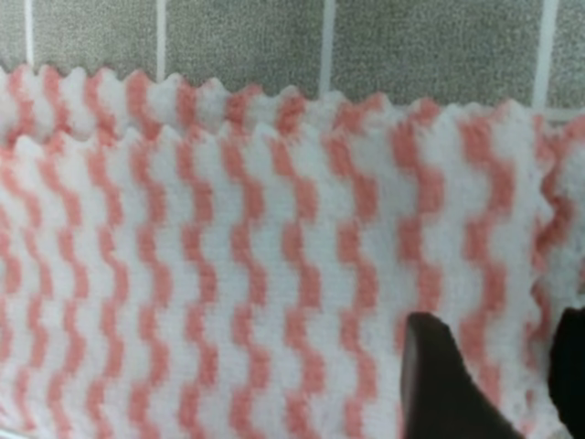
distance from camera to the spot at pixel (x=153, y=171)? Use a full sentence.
The spot at pixel (x=153, y=171) appears at a camera distance of 15.6 cm.
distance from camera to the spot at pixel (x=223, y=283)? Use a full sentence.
The spot at pixel (x=223, y=283) appears at a camera distance of 15.1 cm.
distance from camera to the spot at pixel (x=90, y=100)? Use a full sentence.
The spot at pixel (x=90, y=100) appears at a camera distance of 16.1 cm.
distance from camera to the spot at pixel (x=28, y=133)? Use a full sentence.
The spot at pixel (x=28, y=133) appears at a camera distance of 17.1 cm.
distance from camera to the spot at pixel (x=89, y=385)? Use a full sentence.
The spot at pixel (x=89, y=385) appears at a camera distance of 16.5 cm.
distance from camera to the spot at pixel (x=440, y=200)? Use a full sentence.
The spot at pixel (x=440, y=200) appears at a camera distance of 12.5 cm.
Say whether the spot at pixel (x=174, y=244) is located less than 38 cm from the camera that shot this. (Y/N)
Y
